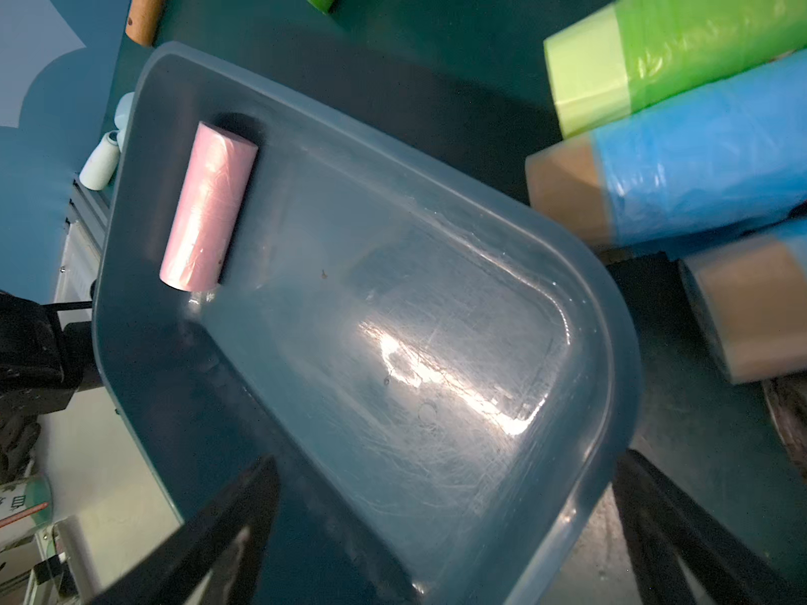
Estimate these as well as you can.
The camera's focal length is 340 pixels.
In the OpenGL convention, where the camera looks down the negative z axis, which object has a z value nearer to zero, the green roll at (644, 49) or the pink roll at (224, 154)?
the green roll
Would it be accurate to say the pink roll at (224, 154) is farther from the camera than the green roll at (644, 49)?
yes
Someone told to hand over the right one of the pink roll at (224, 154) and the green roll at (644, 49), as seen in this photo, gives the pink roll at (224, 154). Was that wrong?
yes
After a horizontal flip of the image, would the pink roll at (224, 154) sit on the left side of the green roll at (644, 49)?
no
